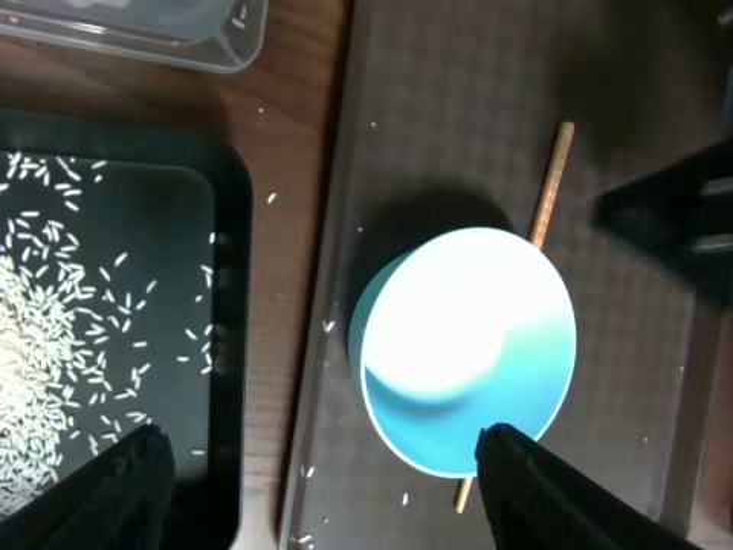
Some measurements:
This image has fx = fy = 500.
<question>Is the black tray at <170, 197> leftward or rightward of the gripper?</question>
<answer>Left</answer>
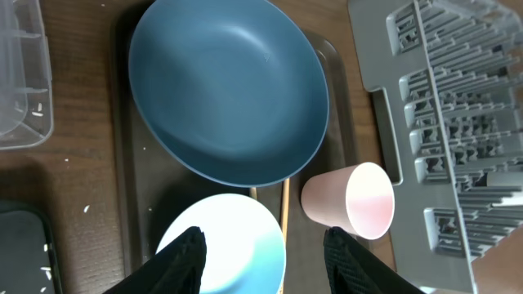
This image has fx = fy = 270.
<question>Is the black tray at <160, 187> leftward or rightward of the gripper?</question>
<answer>Left</answer>
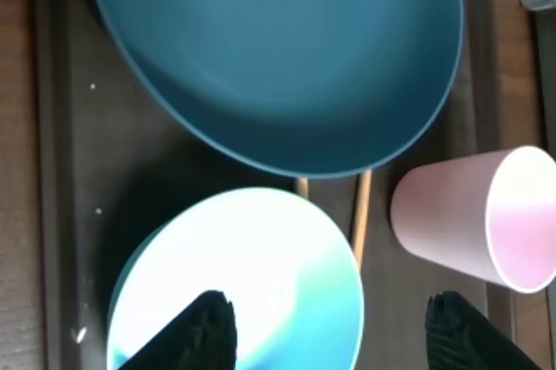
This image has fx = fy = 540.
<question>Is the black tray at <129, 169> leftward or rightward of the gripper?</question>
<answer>Left</answer>
